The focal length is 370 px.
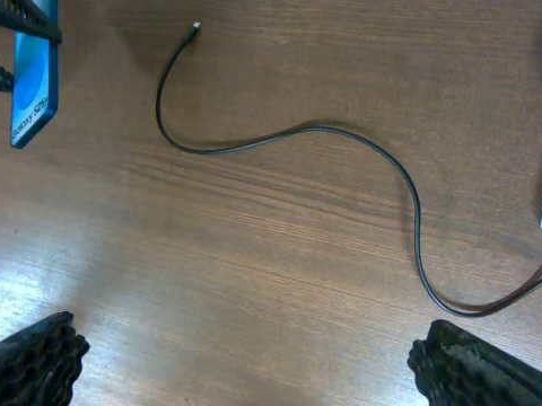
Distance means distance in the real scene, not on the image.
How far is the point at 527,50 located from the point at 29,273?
1.934 feet

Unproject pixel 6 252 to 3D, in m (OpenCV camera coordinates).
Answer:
(-0.343, 0.064, 0.455)

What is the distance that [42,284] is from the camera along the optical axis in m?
0.442

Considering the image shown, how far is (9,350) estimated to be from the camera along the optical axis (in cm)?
6.8

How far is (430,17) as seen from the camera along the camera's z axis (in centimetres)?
35.1

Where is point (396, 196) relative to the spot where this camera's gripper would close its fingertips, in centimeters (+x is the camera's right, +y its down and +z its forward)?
(12.4, -4.0, 26.0)

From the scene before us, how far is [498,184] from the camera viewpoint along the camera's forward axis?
1.104 feet

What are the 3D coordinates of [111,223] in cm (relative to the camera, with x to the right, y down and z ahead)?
(-18.8, 2.5, 42.2)

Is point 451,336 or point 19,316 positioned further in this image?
point 19,316

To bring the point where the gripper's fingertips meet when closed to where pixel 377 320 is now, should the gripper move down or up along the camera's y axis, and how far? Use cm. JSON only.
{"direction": "down", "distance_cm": 7.9}

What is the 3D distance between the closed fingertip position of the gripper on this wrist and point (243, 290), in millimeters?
298

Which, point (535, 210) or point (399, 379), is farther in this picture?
point (399, 379)

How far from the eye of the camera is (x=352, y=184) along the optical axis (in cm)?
36.3

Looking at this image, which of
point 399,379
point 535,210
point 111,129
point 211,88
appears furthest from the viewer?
point 111,129

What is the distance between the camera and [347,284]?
36.4 centimetres

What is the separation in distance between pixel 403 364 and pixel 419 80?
0.885 feet

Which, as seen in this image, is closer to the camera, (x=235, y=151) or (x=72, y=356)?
(x=72, y=356)

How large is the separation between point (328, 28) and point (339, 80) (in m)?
0.055

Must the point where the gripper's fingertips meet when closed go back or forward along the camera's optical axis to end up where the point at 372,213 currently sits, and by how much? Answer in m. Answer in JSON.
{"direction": "forward", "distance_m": 0.265}

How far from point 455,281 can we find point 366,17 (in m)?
0.267

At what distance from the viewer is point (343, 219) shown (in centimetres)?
36.5

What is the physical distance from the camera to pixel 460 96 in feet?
1.129

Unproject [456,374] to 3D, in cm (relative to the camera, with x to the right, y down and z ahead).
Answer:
(4.1, 3.8, 8.3)

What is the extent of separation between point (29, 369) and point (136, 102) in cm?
39.1

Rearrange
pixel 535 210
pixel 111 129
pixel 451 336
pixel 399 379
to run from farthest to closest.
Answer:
pixel 111 129
pixel 399 379
pixel 535 210
pixel 451 336

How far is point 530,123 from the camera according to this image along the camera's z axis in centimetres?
33.2

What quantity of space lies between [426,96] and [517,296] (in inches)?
7.76
